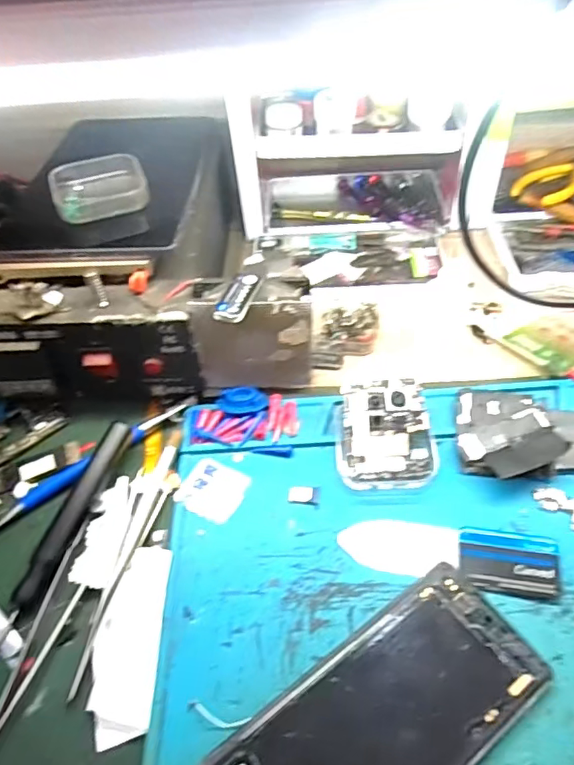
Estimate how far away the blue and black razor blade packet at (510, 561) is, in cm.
30.0
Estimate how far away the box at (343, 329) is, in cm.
43.1
